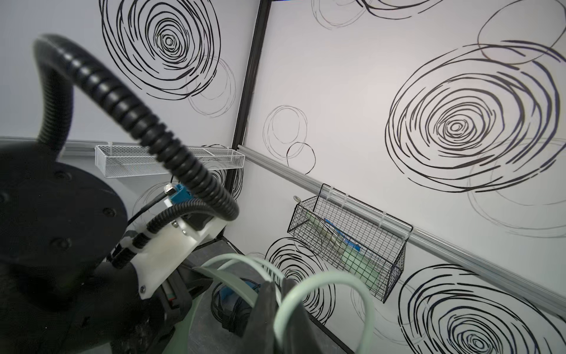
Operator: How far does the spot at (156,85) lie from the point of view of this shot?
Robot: 22.2 in
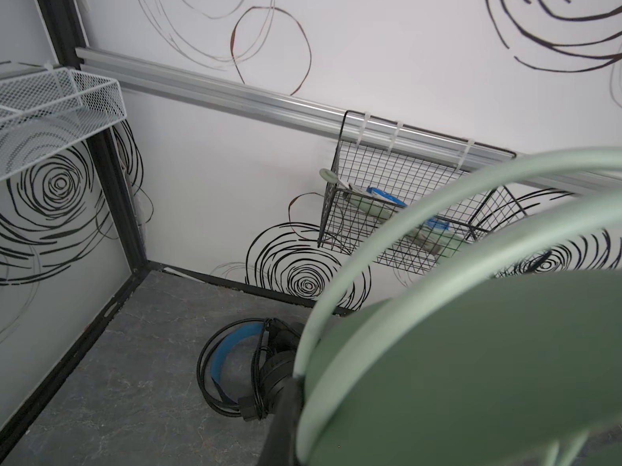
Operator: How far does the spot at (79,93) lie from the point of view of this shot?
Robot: 14.4 in
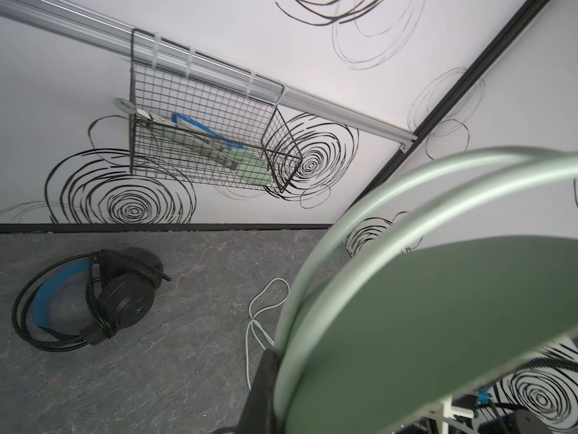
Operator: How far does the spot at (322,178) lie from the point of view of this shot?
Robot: 32.3 in
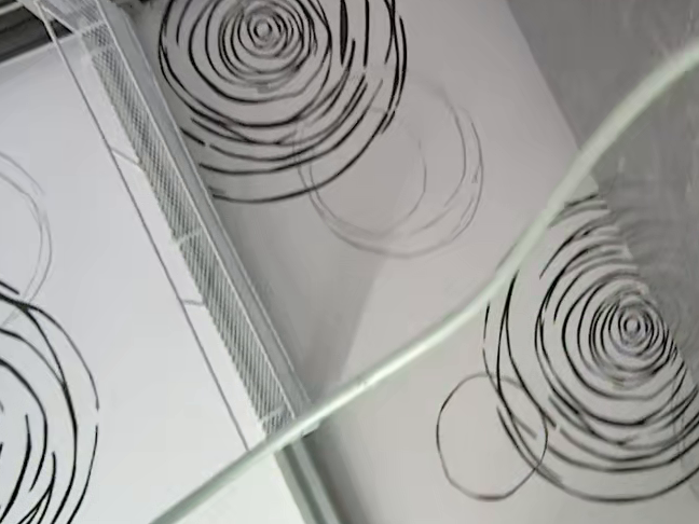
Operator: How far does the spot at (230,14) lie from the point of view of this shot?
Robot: 34.2 in
